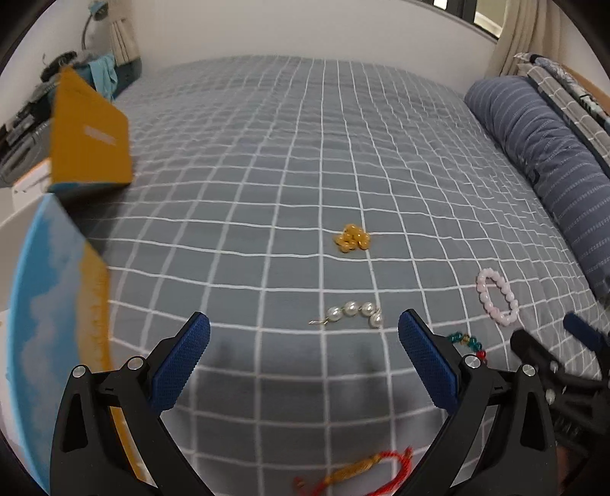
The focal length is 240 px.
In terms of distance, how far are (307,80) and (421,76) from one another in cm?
56.8

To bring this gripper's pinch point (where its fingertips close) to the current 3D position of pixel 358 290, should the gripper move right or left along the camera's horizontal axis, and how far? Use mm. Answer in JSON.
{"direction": "right", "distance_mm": 50}

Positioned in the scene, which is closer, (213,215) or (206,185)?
(213,215)

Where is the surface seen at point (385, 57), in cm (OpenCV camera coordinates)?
(34.7, -81.3, 69.5)

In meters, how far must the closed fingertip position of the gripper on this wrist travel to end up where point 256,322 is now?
0.066

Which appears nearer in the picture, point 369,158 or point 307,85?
point 369,158

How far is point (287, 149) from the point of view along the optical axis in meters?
0.358

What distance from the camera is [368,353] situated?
167mm

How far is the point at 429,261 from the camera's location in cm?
23.0

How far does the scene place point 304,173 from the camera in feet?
1.031

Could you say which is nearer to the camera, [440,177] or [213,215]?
[213,215]

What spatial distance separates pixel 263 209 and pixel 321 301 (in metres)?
0.128

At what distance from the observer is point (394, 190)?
1.012ft

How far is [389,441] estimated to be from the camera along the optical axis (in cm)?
12.4

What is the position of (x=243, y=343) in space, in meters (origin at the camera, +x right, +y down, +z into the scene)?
(-0.046, 0.072, 0.168)

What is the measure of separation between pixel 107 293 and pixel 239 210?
17.7 centimetres

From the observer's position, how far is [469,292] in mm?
206

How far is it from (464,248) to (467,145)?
444mm

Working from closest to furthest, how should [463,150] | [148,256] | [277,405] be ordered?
[277,405]
[148,256]
[463,150]

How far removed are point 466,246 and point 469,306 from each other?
9.2cm

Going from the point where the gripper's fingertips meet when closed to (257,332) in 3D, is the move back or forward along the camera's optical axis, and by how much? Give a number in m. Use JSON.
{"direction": "forward", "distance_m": 0.044}

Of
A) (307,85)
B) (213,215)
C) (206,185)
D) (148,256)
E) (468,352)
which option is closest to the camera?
(468,352)

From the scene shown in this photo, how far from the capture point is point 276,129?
1.329 ft

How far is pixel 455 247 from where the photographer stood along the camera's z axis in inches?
9.75

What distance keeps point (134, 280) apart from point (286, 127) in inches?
14.86

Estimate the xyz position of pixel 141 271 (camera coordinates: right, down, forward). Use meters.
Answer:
(-0.163, 0.021, 0.195)

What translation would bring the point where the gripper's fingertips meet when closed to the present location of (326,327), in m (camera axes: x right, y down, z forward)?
(0.019, 0.027, 0.050)
